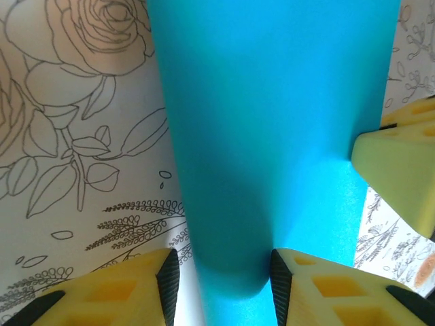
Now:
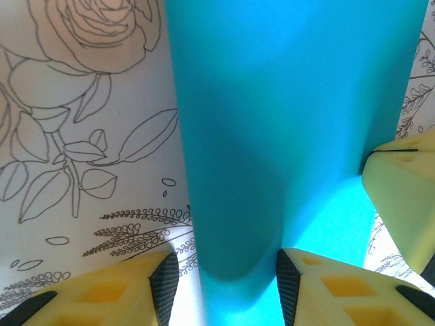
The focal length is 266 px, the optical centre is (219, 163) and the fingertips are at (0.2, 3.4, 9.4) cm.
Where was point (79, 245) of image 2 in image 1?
[82, 239]
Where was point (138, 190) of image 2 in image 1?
[138, 182]
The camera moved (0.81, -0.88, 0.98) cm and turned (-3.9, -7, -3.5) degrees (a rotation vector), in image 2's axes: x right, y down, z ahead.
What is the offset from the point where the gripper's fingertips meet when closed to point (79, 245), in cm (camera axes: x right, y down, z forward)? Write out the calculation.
In image 1: (82, 239)
Lens distortion: small
Corrected for the turn = (82, 239) rotated by (3.9, 7, 3.5) degrees = (119, 209)
Disparity in x = 119 - 79 = 40 px
Pixels from centre = 119 - 219 = -100 px
Depth = (focal length · move right - pixels from centre · move ahead) / disparity = (266 · 0.81 - (-100) · 0.98) / 40 = (215.46 - (-98)) / 40 = 313.46 / 40 = 7.8 cm
Right of the camera = (x - centre x) · depth / focal length = (79 - 219) · 7.8 / 266 = -4.1 cm
Down from the camera = (y - centre y) · depth / focal length = (245 - 163) · 7.8 / 266 = 2.4 cm
From the fingertips = (right, down, depth) - fingertips = (-4.1, 2.4, 7.8) - (0.2, 3.4, 9.4) = (-4.3, -1.0, -1.6) cm
Between the fingers? maybe
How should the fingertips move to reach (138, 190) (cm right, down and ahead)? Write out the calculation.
In image 1: (138, 182)
Lens distortion: small
Corrected for the turn = (138, 182) rotated by (3.9, 7, 3.5) degrees = (172, 160)
Disparity in x = 172 - 138 = 34 px
Pixels from centre = 172 - 219 = -47 px
Depth = (focal length · move right - pixels from centre · move ahead) / disparity = (266 · 0.81 - (-47) · 0.98) / 34 = (215.46 - (-46.06)) / 34 = 261.52 / 34 = 7.7 cm
Right of the camera = (x - centre x) · depth / focal length = (138 - 219) · 7.7 / 266 = -2.3 cm
Down from the camera = (y - centre y) · depth / focal length = (190 - 163) · 7.7 / 266 = 0.8 cm
From the fingertips = (right, down, depth) - fingertips = (-2.3, 0.8, 7.7) - (0.2, 3.4, 9.4) = (-2.5, -2.6, -1.7) cm
Between the fingers? no
